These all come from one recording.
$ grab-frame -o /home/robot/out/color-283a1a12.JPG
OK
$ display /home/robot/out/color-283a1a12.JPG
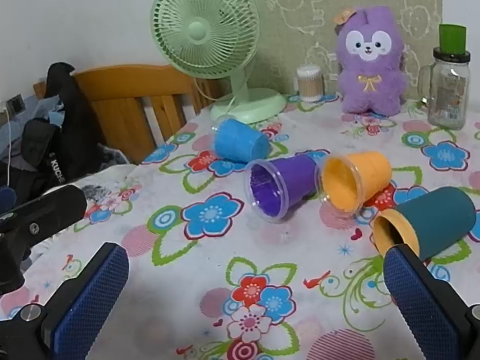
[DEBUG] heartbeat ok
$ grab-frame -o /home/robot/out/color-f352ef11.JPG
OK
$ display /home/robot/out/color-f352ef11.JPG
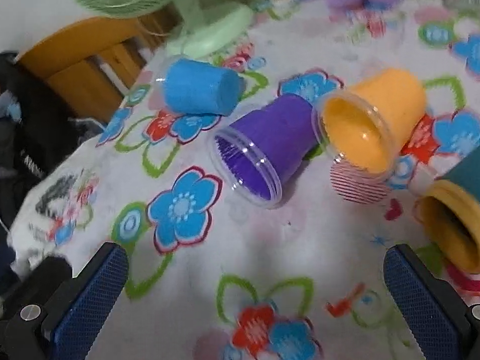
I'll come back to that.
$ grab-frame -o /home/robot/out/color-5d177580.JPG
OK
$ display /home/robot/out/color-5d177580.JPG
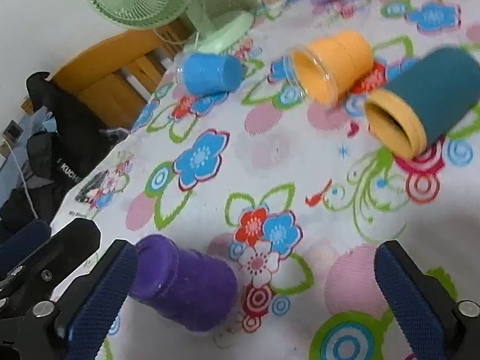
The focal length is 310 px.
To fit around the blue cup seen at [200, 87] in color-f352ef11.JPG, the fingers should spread 62 mm.
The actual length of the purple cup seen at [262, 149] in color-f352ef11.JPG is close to 89 mm.
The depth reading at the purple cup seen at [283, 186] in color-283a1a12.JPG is 347 mm.
